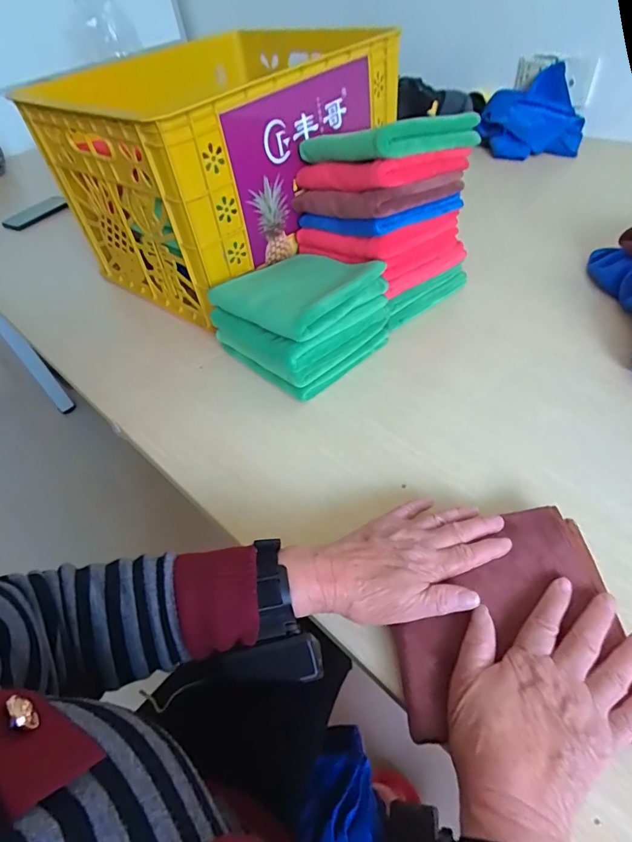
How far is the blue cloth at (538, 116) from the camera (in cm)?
107.4
